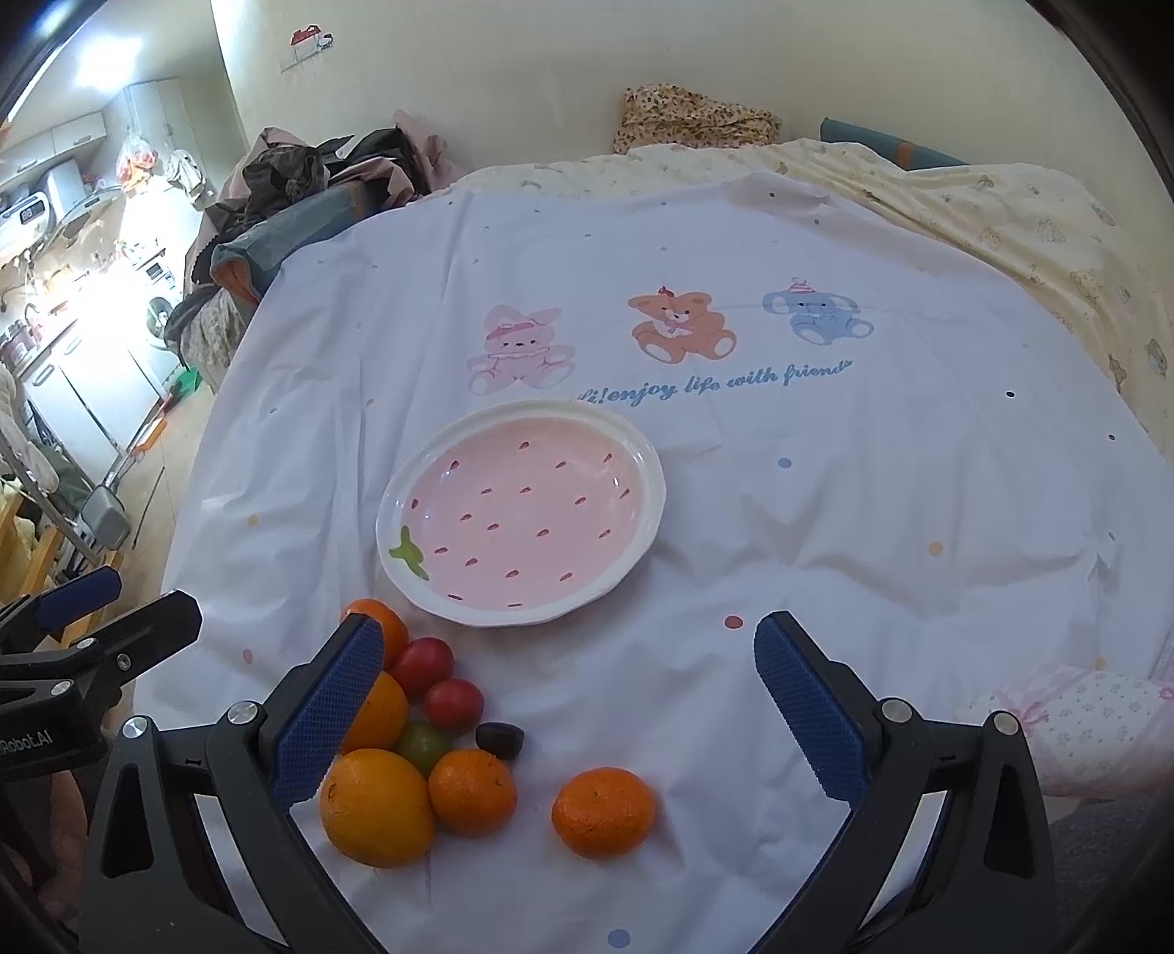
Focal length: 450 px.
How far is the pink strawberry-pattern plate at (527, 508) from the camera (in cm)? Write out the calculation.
True size: about 19.7 cm
Opposite edges: (376, 539), (664, 487)
Size in pixels = sqrt((664 - 376)^2 + (539 - 487)^2) = 293 px
Depth = focal length * true size / size in pixels = 450 * 19.7 / 293 = 30.3 cm
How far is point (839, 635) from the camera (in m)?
0.213
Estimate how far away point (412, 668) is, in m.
0.229
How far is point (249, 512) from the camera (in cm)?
32.0
